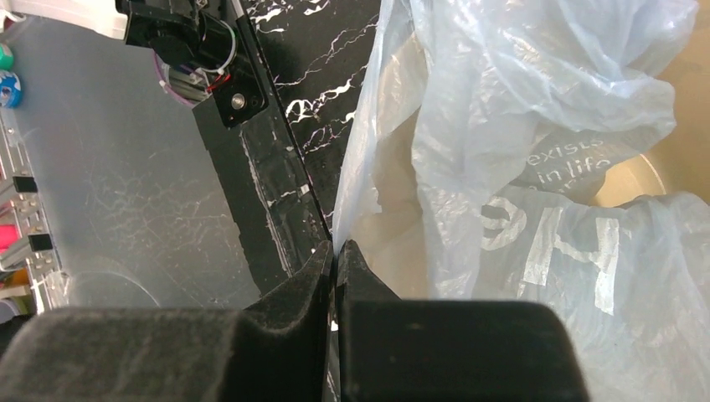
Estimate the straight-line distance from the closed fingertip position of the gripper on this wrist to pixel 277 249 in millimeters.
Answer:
317

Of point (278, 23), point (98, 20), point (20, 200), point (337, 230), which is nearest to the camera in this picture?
point (337, 230)

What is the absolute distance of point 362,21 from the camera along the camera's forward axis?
40.4 centimetres

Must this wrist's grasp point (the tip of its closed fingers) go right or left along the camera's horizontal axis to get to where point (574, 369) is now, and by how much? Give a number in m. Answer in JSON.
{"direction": "right", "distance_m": 0.026}

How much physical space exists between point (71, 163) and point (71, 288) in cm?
21.0

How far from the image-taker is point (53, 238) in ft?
2.036

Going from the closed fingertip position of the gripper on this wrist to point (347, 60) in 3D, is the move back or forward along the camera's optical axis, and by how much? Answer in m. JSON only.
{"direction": "forward", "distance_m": 0.263}

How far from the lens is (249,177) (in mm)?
465

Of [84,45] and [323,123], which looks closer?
[323,123]

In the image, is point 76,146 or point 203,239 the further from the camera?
point 76,146

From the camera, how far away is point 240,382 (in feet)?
0.139

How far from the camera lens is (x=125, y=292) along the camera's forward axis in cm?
55.7

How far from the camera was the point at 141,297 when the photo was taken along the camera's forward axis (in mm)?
544

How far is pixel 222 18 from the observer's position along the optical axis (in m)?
0.468

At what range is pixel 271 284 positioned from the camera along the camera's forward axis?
45.4 cm

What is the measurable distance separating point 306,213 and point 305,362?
1.209 feet

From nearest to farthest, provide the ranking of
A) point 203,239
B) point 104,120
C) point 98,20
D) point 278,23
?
point 98,20
point 278,23
point 203,239
point 104,120

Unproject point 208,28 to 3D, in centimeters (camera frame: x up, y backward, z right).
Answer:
(19.9, -40.5, -16.5)

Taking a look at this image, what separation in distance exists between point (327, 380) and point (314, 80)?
35.5 cm

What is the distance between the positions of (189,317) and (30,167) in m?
0.832

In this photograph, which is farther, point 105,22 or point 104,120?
point 104,120

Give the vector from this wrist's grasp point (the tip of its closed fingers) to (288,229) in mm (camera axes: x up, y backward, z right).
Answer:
(-13, -296, -75)

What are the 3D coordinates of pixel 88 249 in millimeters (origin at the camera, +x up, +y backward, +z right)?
(-73, -587, -437)

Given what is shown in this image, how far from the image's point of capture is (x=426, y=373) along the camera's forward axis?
0.030 meters

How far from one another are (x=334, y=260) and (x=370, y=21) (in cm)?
34.8

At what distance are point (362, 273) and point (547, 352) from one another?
2.97 inches

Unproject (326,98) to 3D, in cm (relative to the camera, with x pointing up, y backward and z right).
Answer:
(12.4, -42.3, -3.4)
